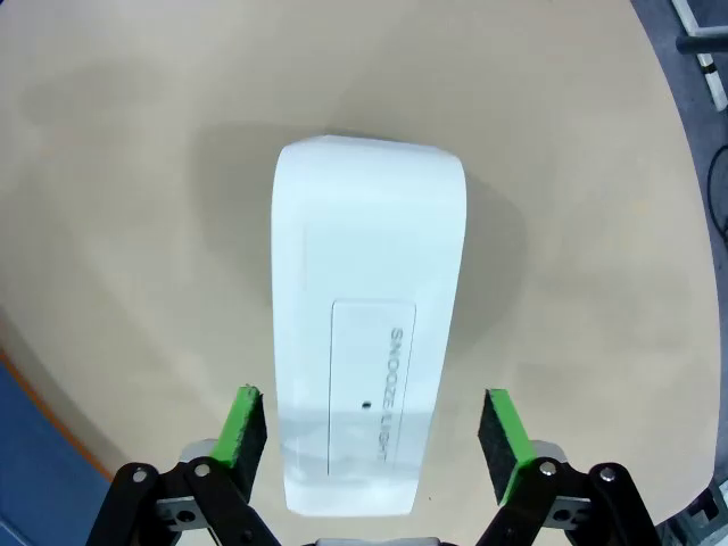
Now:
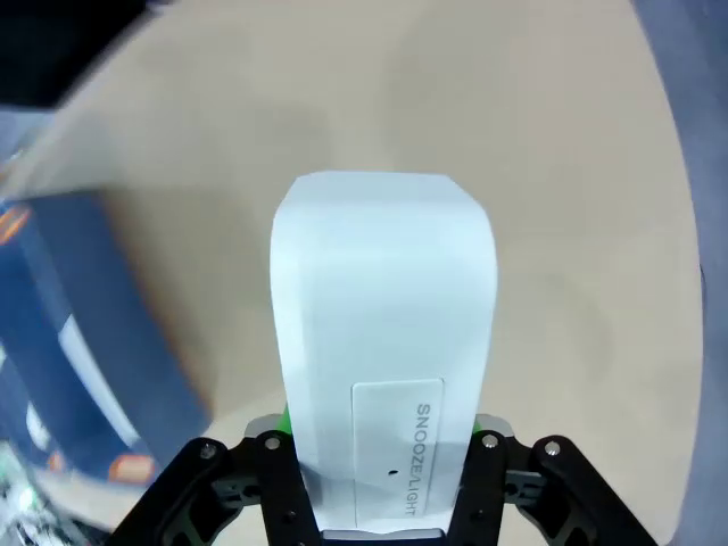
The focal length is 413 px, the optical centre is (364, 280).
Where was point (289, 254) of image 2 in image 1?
moved
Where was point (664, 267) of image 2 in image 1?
[667, 195]
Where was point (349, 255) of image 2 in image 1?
moved
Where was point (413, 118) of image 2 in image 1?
[266, 70]
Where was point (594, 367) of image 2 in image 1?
[600, 343]
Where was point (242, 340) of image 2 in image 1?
[150, 422]
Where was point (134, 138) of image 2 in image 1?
out of view
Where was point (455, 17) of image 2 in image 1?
out of view
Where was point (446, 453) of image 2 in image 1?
moved
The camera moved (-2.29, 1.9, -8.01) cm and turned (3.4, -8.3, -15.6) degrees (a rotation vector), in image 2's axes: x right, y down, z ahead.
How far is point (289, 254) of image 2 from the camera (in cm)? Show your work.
Match in image 1: it moved, so can't triangulate
Depth by eye ≈ 8.2 cm
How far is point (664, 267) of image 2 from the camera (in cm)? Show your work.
Match in image 1: (667, 195)
Lens distortion: too large to triangulate
Depth by eye ≈ 21.1 cm
